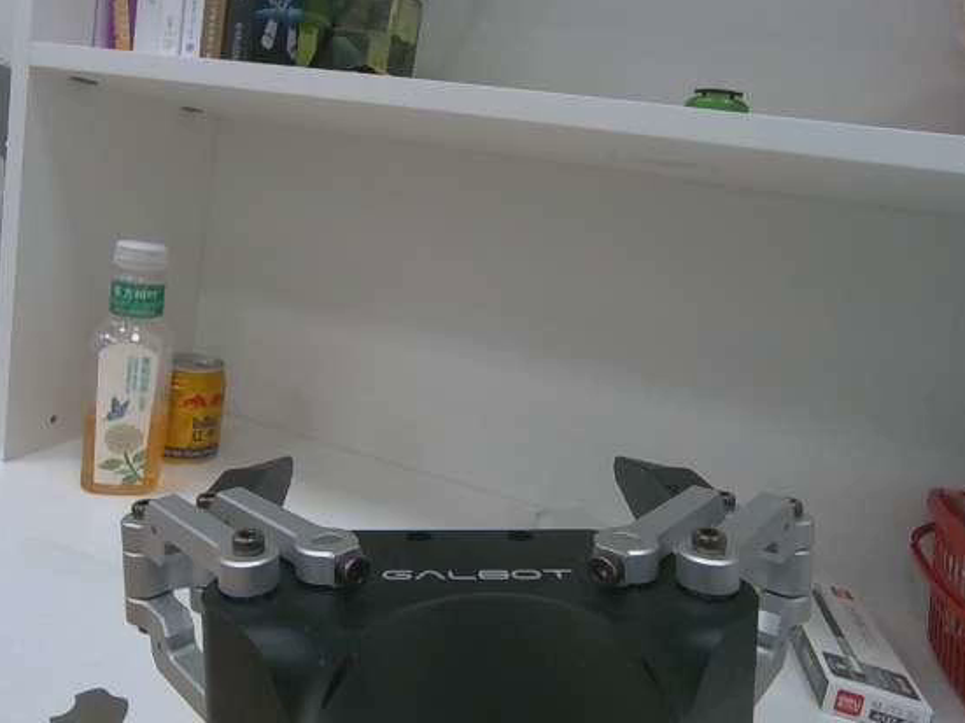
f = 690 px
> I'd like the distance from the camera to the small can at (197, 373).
It's 0.619 meters away.
